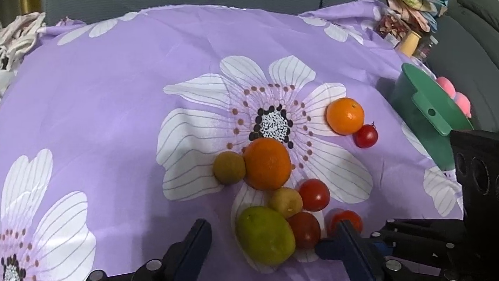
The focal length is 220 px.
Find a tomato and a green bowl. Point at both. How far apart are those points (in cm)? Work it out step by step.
Tomato: pixel (365, 137), depth ≈ 24.6 cm
Green bowl: pixel (425, 114), depth ≈ 22.2 cm
Difference across the image ≈ 8.7 cm
Depth difference = 24.6 − 22.2 = 2.4 cm
Straight-line distance = √(difference across the image² + depth difference²) = √(8.7² + 2.4²) = 9.0 cm
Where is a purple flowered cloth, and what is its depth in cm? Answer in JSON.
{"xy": [134, 107], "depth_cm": 17.8}
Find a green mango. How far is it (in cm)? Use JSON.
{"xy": [264, 235], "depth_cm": 13.7}
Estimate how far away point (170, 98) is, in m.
0.173
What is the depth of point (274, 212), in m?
0.152
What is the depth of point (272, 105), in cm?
21.9
